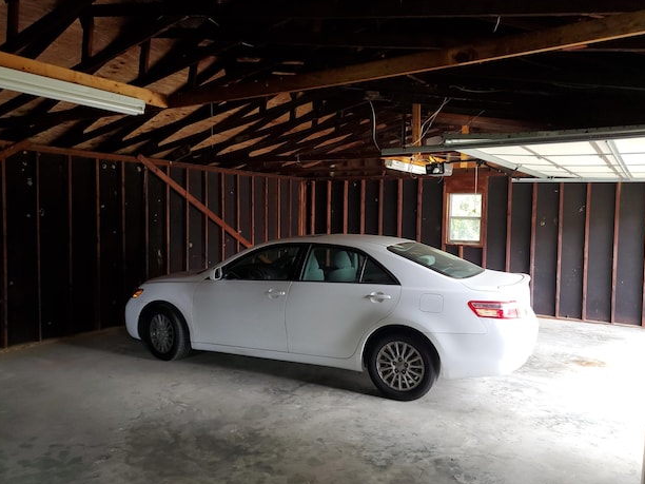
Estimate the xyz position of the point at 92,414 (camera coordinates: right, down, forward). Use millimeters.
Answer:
(-1836, 1378, 3734)

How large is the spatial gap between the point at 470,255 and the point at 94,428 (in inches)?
289

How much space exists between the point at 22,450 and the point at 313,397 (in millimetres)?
2171

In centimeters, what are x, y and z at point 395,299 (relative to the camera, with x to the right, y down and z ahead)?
(63, 50, 398)

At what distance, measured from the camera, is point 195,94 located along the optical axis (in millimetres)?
4139

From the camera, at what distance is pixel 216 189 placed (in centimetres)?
855

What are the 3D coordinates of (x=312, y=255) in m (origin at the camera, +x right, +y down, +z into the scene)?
(-0.10, 0.13, 4.52)

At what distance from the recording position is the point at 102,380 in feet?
15.0

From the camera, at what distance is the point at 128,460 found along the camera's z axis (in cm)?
303

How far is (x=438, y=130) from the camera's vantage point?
802cm

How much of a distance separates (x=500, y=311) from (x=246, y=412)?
219cm

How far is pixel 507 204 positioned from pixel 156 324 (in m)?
6.50

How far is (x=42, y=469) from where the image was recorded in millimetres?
2914

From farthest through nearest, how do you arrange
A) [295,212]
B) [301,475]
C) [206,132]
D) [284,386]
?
[295,212] → [206,132] → [284,386] → [301,475]

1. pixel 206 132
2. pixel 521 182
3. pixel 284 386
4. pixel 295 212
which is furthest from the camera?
pixel 295 212

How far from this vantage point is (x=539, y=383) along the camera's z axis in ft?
15.0

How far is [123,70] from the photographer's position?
474 centimetres

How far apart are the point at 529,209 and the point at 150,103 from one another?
6.90m

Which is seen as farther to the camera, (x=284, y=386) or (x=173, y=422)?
(x=284, y=386)

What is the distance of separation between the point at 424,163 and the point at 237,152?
10.1 ft

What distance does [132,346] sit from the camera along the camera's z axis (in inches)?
230

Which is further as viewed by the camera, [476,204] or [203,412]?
[476,204]

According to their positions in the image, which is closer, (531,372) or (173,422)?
(173,422)
